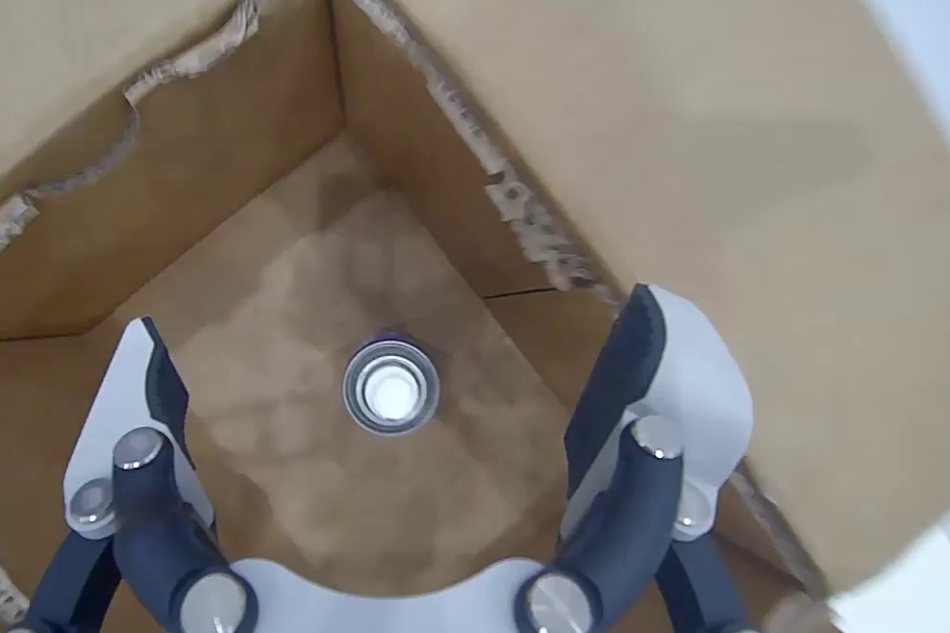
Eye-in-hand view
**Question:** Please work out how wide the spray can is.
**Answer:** About 1.6 inches.

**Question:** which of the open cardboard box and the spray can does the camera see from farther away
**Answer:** The spray can.

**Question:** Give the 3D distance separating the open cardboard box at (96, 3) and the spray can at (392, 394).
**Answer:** About 7.0 inches.

